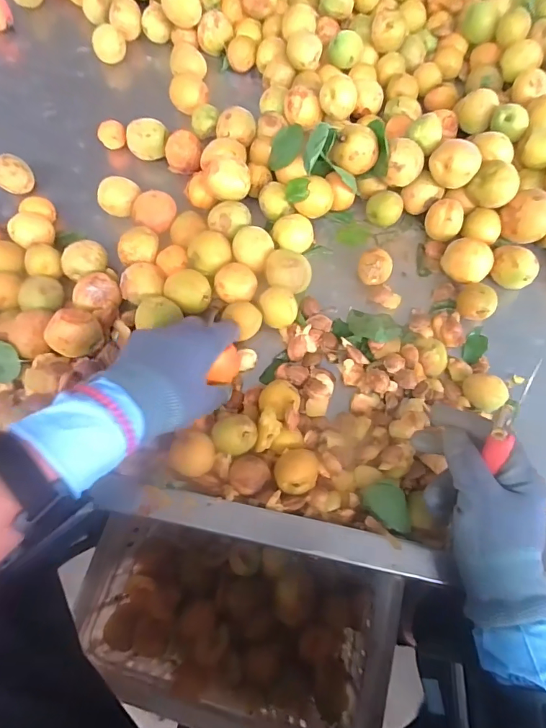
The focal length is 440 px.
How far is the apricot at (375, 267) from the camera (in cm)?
49.3
